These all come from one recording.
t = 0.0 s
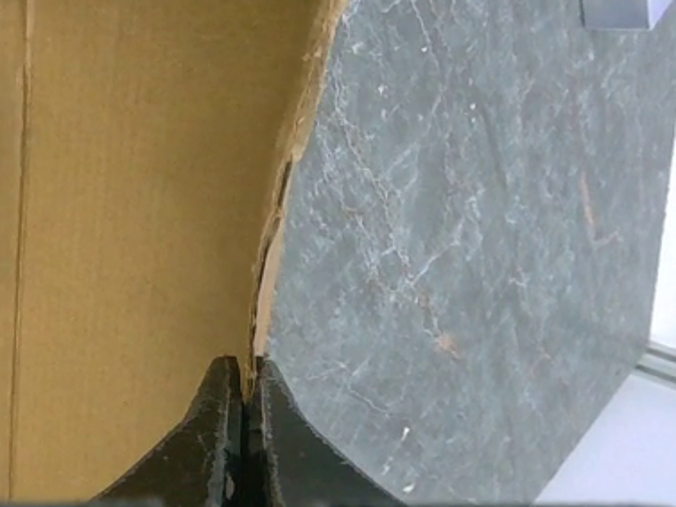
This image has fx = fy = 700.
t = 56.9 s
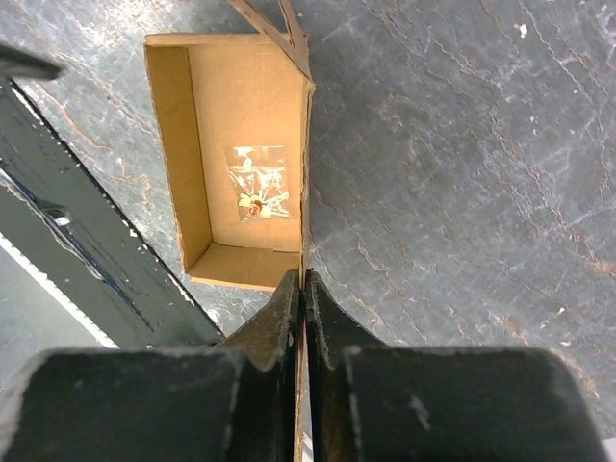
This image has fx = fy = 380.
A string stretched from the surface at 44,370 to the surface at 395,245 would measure 12.9 inches.
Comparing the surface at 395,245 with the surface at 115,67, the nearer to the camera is the surface at 115,67.
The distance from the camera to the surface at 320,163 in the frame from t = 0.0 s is 11.5 inches.
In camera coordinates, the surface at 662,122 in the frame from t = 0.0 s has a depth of 23.2 inches.
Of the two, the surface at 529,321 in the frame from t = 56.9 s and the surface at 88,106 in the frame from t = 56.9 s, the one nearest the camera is the surface at 88,106 in the frame from t = 56.9 s.
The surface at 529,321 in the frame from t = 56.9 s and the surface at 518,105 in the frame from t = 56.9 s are 8.7 inches apart.
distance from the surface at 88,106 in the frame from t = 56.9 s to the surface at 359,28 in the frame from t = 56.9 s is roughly 8.6 inches
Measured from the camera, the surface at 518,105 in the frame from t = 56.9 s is 11.1 inches away.
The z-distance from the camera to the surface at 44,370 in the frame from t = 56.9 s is 1.3 inches.
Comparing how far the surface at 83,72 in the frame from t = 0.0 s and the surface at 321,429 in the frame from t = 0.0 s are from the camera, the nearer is the surface at 83,72 in the frame from t = 0.0 s.
